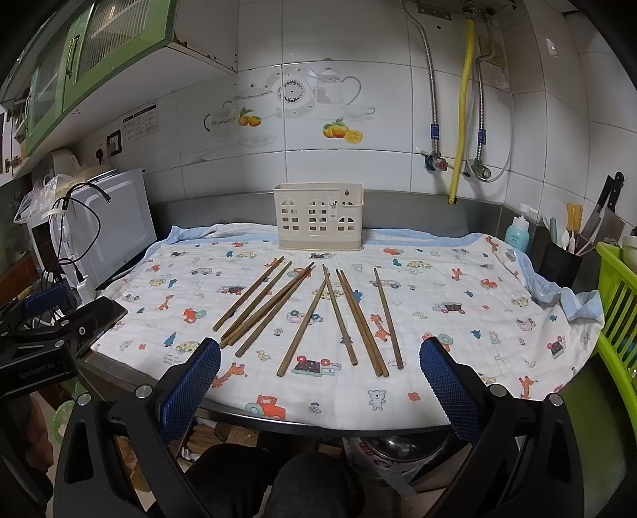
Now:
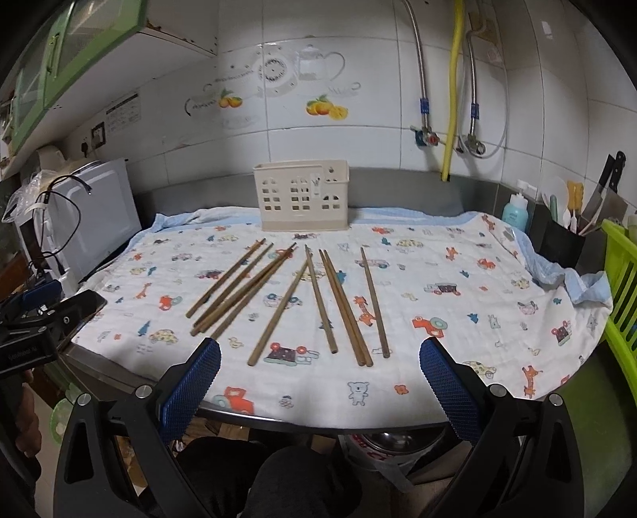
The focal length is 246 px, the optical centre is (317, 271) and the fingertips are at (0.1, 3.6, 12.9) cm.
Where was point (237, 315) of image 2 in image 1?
[263, 330]
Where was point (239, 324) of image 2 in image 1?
[266, 338]
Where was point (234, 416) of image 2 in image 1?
[266, 421]
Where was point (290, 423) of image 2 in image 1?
[318, 427]
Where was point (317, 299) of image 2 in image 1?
[337, 317]
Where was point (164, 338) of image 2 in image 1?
[191, 349]
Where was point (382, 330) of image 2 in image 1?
[396, 345]
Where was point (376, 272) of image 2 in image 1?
[388, 292]
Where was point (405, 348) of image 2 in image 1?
[417, 361]
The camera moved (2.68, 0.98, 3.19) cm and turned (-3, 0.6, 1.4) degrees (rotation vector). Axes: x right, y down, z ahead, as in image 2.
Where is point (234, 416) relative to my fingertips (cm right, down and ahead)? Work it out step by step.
Match in image 1: (266, 421)
Lens distortion: too large to triangulate
Depth: about 19.6 cm
Right of the camera: about -8.0 cm
Down from the camera: about 14.0 cm
Offset = (right, down, depth) - fingertips = (-8.0, 14.0, 19.6) - (0.1, 3.6, 12.9) = (-8.1, 10.4, 6.7) cm
Would the fingertips close on that exact spot? no
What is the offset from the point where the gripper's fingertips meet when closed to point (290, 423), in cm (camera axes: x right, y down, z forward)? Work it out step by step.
Match in image 1: (318, 427)
Lens distortion: too large to triangulate
Depth: about 18.8 cm
Right of the camera: about -2.5 cm
Down from the camera: about 13.6 cm
Offset = (right, down, depth) - fingertips = (-2.5, 13.6, 18.8) - (0.1, 3.6, 12.9) = (-2.6, 10.0, 5.9) cm
Would the fingertips close on that exact spot? no
